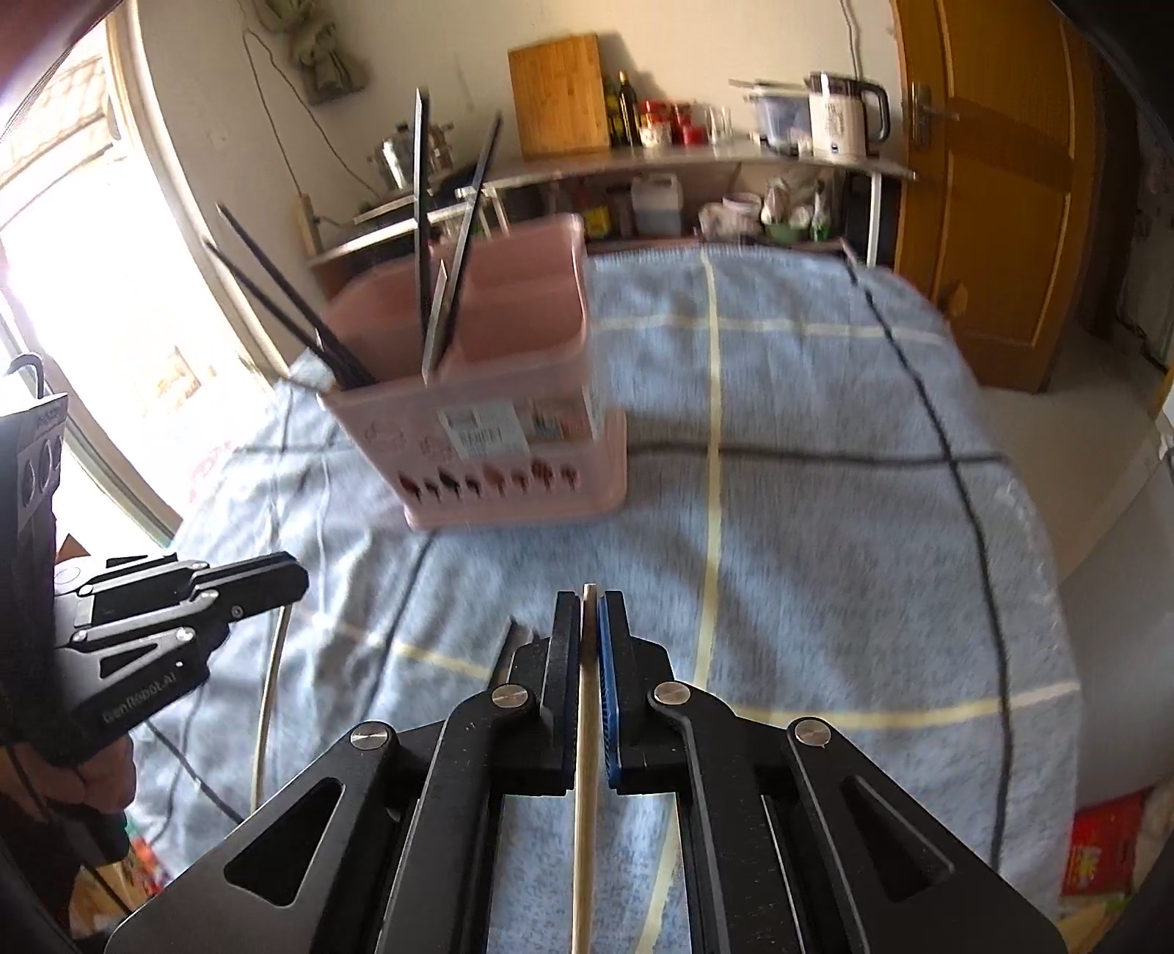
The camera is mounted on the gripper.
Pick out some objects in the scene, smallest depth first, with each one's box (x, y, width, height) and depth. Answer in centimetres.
1. pink plastic utensil holder: [321, 215, 306, 314]; 22.1 cm
2. black chopstick: [217, 203, 159, 183]; 23.1 cm
3. red lidded jar: [640, 101, 34, 47]; 102.2 cm
4. stainless steel pot: [371, 123, 82, 69]; 103.6 cm
5. clear plastic container: [632, 173, 51, 64]; 120.4 cm

